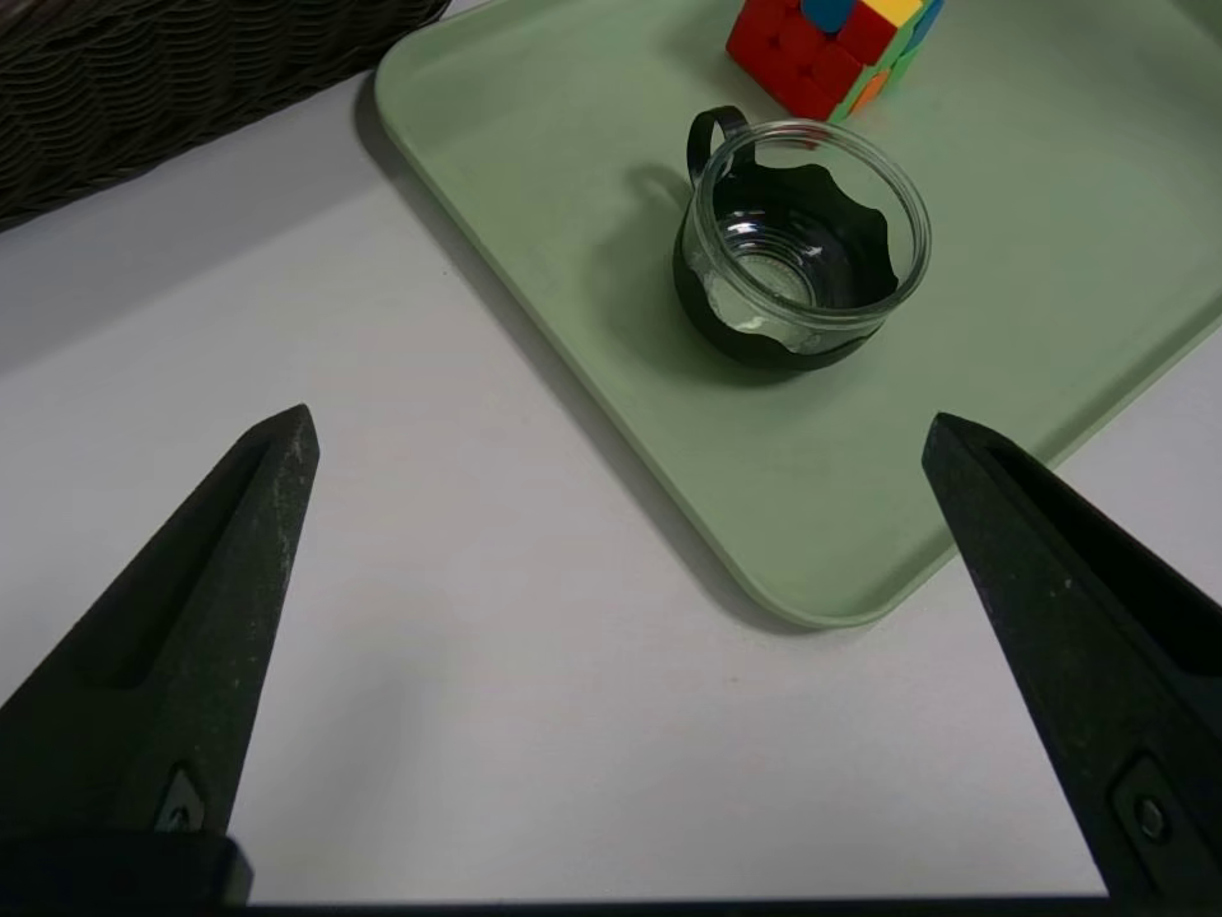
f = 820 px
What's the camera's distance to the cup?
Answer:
Roughly 29.1 centimeters from the viewpoint.
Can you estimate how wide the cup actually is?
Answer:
It's about 7.7 centimeters across.
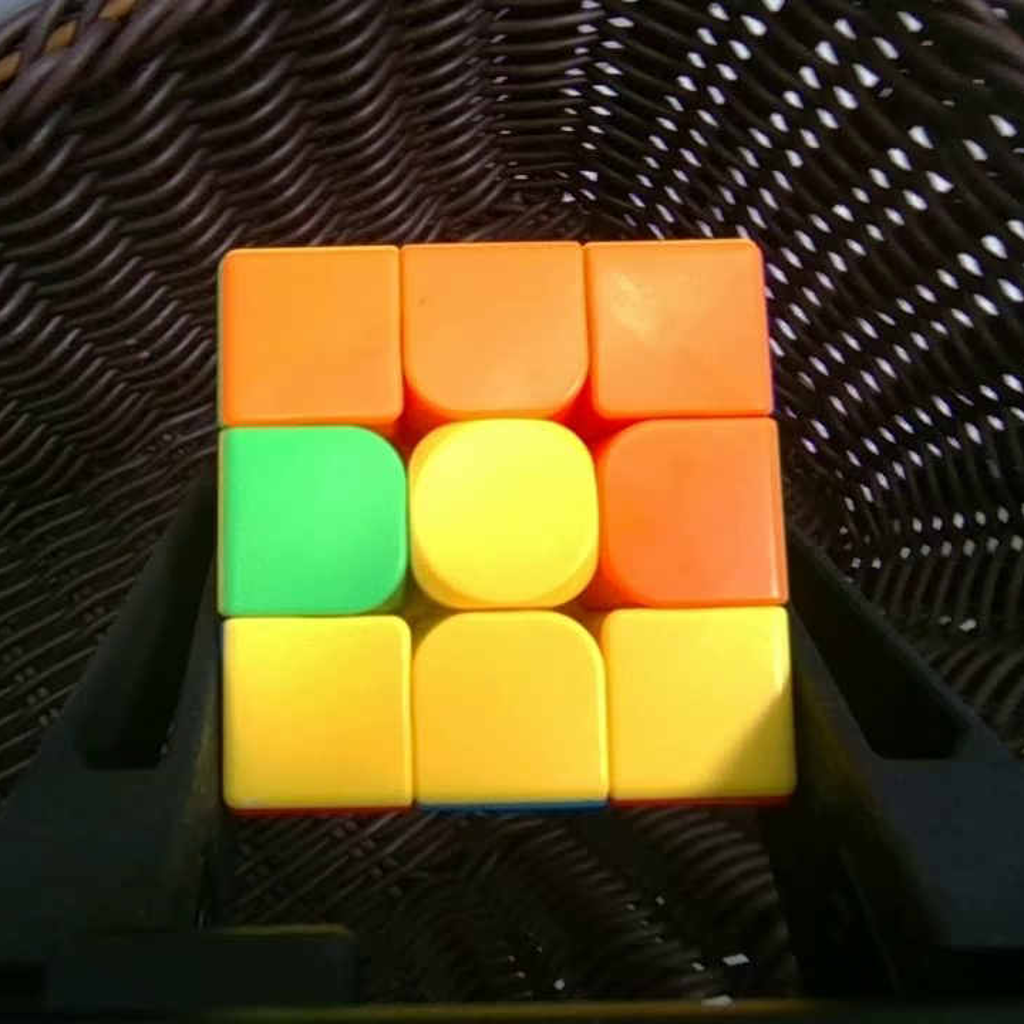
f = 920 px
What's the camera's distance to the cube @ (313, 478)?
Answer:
Roughly 9.9 centimeters from the viewpoint.
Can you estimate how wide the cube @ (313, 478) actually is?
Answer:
It's about 2.0 centimeters across.
